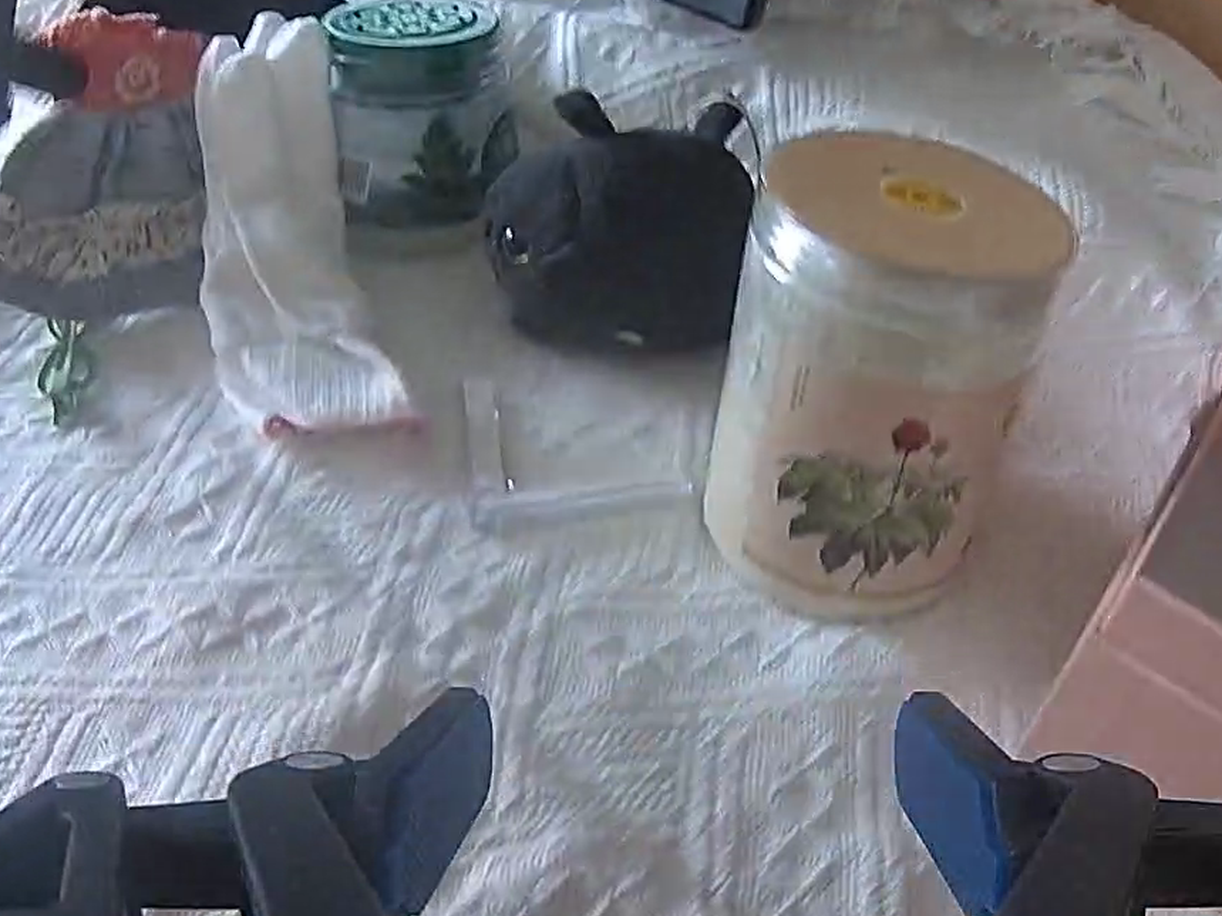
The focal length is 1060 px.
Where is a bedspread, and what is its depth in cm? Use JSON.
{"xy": [108, 640], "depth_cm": 22.2}
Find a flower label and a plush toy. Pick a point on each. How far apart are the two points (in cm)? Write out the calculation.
Flower label: pixel (874, 492), depth ≈ 23.3 cm
Plush toy: pixel (618, 226), depth ≈ 29.4 cm
Difference in the image plane ≈ 9.6 cm
Depth difference = 29.4 - 23.3 = 6.1 cm
Total distance = √(difference in the image plane² + depth difference²) = √(9.6² + 6.1²) = 11.4 cm
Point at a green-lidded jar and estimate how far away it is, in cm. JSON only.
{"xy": [414, 127], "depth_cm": 33.1}
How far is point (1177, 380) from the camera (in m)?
0.347
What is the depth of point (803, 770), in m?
0.224
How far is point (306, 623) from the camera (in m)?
0.236
